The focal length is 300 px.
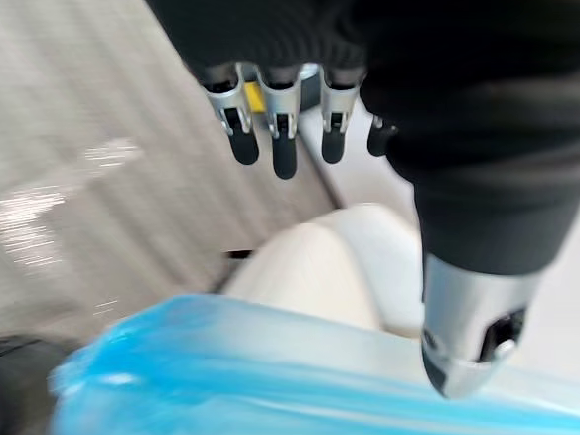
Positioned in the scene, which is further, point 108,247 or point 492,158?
point 108,247

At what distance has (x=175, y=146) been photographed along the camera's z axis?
101.3 cm

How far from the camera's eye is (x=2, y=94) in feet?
2.087

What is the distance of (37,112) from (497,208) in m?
0.883

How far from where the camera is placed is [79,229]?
2.246ft

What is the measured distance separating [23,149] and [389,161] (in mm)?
807

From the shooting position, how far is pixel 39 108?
691 millimetres

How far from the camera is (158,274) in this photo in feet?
2.689

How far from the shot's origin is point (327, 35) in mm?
56

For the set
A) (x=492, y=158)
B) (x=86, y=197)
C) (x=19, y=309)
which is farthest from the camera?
(x=86, y=197)

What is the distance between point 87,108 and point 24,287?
0.451 meters

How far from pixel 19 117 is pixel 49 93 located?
10.1cm

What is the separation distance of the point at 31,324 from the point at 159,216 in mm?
381

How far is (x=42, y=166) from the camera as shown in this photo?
66.1 centimetres

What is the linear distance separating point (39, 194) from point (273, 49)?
2.482ft

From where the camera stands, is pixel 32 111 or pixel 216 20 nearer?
pixel 216 20

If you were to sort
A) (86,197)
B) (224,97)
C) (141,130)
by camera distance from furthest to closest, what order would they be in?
1. (141,130)
2. (86,197)
3. (224,97)

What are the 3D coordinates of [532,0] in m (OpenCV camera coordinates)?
(0.030, -0.026, 0.035)

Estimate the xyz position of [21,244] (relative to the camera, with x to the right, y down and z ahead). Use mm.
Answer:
(-491, 51, 588)

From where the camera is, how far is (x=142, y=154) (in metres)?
0.892

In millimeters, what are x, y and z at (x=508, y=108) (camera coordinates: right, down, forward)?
(30, -15, 40)

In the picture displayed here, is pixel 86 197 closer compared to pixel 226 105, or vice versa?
pixel 226 105

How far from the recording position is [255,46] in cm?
6.7
